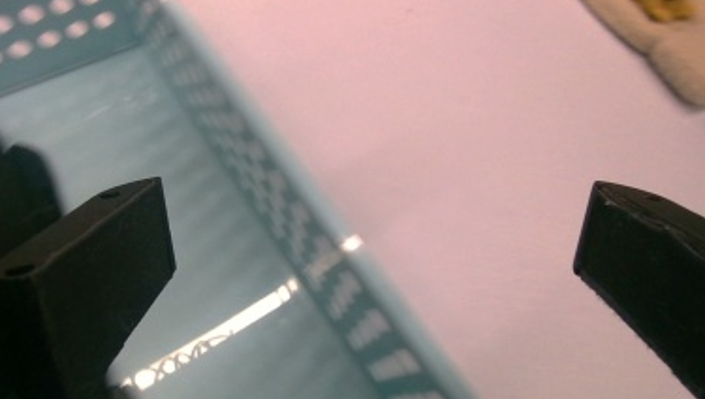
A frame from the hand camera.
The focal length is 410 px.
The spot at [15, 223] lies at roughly 191 millimeters from the camera.
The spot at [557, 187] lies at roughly 245 millimeters from the camera.
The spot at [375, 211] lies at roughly 223 millimeters from the camera.
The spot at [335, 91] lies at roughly 255 millimeters from the camera.
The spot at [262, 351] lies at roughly 183 millimeters from the camera.
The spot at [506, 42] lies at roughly 292 millimeters from the camera.
